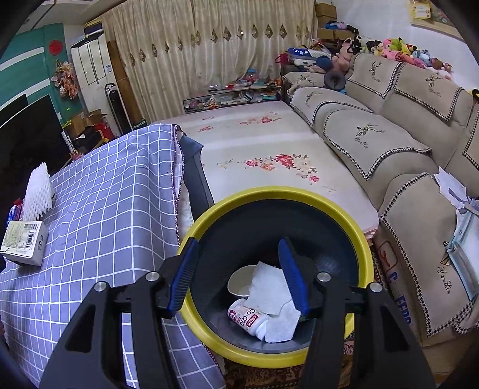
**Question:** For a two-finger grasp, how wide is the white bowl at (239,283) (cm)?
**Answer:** 3.9

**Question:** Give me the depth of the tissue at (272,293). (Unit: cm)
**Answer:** 28.0

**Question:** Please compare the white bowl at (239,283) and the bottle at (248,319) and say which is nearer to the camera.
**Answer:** bottle

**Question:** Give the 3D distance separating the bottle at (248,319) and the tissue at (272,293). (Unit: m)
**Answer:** 0.062

